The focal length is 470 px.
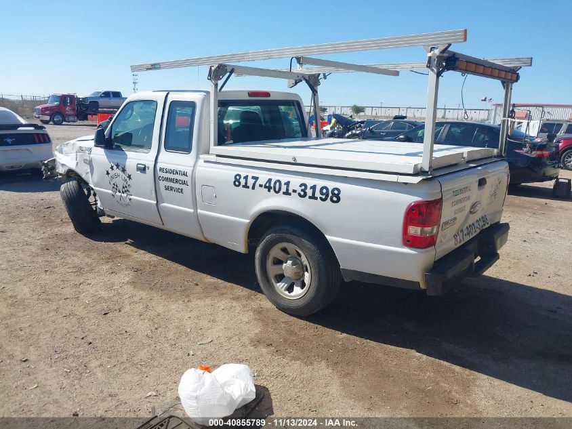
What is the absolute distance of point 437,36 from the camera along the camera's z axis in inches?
126

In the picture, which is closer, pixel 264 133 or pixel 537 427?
pixel 537 427

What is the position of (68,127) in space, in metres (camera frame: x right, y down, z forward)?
(-14.35, -5.78, 30.78)

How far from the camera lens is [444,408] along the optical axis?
10.1ft

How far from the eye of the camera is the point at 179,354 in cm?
368

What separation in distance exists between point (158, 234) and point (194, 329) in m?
3.06

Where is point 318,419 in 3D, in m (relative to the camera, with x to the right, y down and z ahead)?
(0.20, 1.30, 2.96)

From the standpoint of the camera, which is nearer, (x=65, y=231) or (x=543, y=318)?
(x=543, y=318)

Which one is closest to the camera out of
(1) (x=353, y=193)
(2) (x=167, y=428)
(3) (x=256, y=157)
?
(2) (x=167, y=428)

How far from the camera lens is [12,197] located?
9.18 m

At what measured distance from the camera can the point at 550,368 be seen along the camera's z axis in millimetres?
3563

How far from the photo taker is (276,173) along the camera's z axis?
161 inches

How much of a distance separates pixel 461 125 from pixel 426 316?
23.3 feet

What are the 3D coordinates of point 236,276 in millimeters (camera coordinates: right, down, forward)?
(-566, 708, 5289)

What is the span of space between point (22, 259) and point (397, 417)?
4815 millimetres

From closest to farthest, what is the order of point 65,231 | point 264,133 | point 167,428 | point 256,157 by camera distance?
1. point 167,428
2. point 256,157
3. point 264,133
4. point 65,231

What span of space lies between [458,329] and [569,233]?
451 centimetres

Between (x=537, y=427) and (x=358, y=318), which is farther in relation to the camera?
(x=358, y=318)

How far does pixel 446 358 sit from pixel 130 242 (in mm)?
4448

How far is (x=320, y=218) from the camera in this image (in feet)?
12.5

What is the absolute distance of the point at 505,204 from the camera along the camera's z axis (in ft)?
30.8

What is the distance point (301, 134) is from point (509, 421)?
411 centimetres

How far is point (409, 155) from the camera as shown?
4.15m
